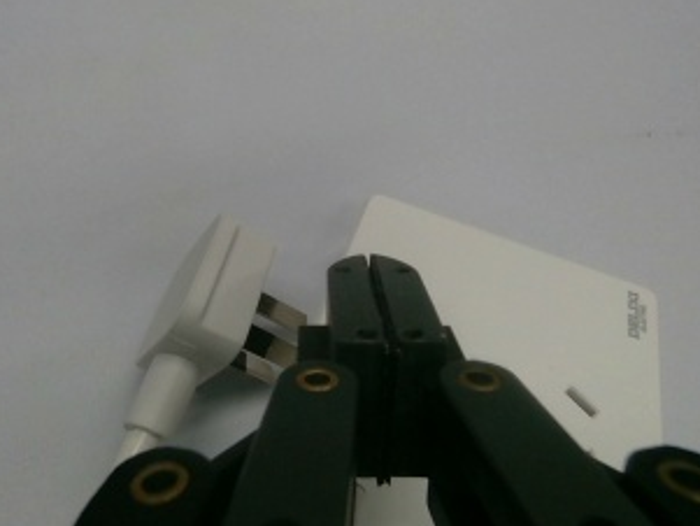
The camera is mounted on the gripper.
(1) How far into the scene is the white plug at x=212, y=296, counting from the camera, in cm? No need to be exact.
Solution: Roughly 11 centimeters.
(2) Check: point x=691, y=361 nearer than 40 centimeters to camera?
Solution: yes
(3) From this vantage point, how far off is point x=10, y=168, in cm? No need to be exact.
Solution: The camera is 16 centimeters from point x=10, y=168.
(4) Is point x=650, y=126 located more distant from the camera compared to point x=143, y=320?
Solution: yes
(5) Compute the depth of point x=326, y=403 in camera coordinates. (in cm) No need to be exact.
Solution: Looks like 7 centimeters.
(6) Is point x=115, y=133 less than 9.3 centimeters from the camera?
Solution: no
